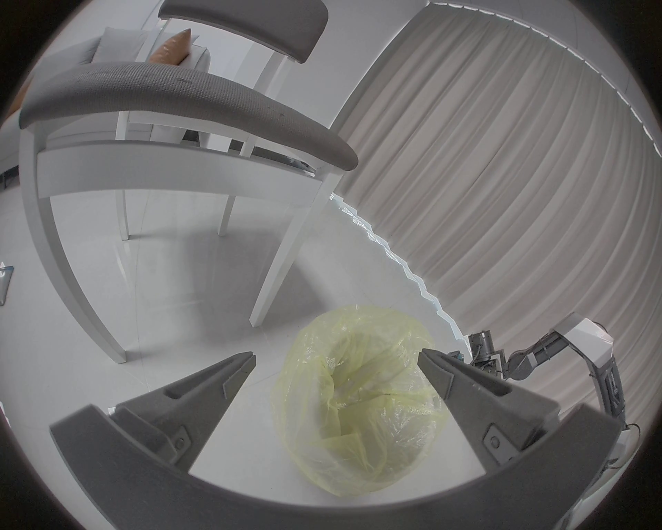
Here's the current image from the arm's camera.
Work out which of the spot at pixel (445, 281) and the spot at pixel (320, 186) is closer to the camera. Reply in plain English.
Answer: The closer one is the spot at pixel (320, 186).
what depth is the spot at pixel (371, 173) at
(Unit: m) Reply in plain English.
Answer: It's roughly 1.448 m from the lens.
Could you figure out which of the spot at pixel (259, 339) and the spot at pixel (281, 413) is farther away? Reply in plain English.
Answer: The spot at pixel (259, 339).
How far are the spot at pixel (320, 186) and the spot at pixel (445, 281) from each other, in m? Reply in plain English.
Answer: The distance is about 1.245 m.
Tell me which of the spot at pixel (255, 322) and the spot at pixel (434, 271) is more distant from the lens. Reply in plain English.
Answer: The spot at pixel (434, 271), it's more distant.
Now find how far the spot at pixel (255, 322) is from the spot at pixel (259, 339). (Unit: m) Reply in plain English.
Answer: Close to 0.046 m.
